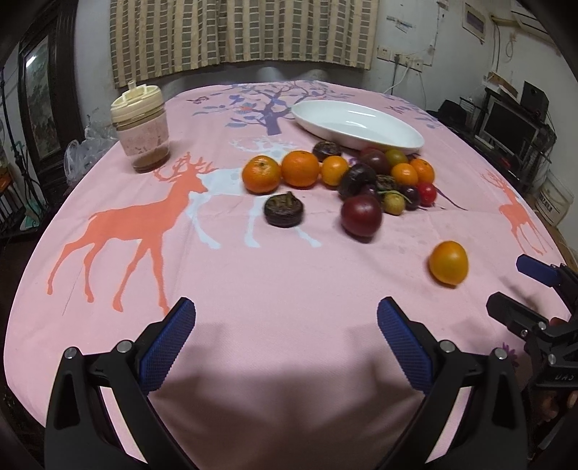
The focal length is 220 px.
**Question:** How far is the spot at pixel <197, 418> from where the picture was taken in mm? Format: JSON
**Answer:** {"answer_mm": 93}

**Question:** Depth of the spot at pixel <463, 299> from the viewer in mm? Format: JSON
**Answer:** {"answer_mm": 148}

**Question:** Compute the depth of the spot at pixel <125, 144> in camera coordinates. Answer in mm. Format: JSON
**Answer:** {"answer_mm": 231}

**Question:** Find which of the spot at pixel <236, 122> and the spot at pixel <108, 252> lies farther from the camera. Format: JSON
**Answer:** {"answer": "spot at pixel <236, 122>"}

